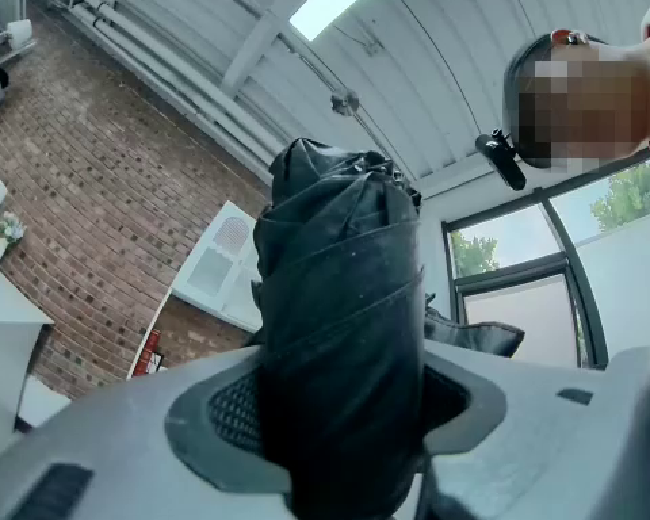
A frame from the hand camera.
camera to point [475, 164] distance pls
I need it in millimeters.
Estimated at 1462 mm.

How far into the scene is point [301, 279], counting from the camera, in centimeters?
Looks like 7.8 cm.

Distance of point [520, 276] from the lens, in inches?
44.4 in from the camera.

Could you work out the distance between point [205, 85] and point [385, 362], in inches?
~76.5 in

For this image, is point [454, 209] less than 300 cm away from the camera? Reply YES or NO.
YES.

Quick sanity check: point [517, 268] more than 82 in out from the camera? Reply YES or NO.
NO.

